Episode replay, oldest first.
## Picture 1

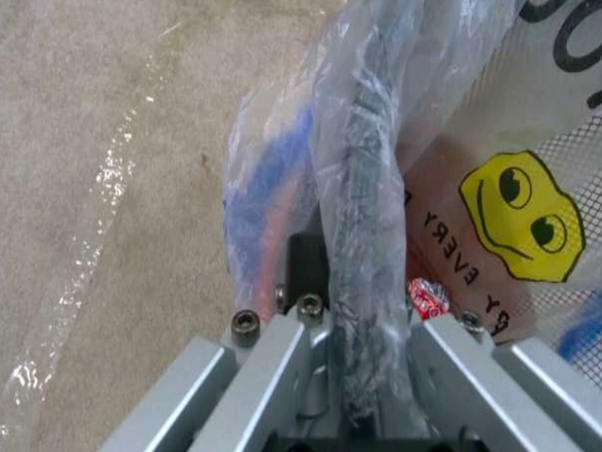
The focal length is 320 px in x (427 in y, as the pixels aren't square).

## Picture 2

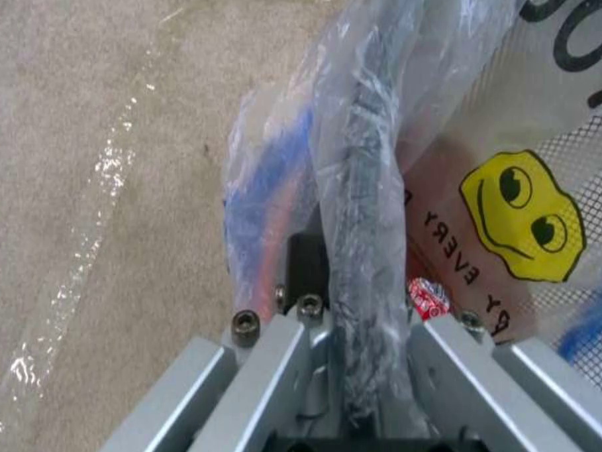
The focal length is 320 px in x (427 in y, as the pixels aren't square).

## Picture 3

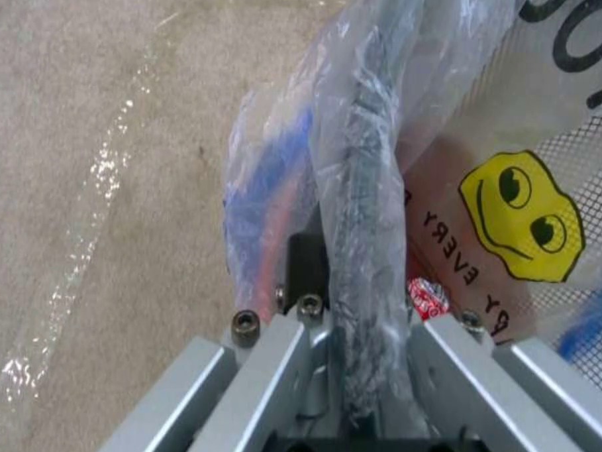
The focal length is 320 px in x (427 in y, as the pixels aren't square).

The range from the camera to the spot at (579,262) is 18 cm.
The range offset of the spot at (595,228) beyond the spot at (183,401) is 10 cm.
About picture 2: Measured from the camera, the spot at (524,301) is 21 cm away.
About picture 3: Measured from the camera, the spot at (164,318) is 39 cm away.
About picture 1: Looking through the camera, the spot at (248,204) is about 15 cm away.
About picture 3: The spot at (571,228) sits 18 cm from the camera.
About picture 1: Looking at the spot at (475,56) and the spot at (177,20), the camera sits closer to the spot at (475,56).
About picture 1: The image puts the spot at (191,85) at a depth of 52 cm.
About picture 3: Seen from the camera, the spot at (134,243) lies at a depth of 41 cm.
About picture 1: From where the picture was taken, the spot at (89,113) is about 47 cm away.
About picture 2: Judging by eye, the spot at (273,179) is 14 cm from the camera.
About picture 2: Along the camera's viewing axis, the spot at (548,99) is 16 cm out.
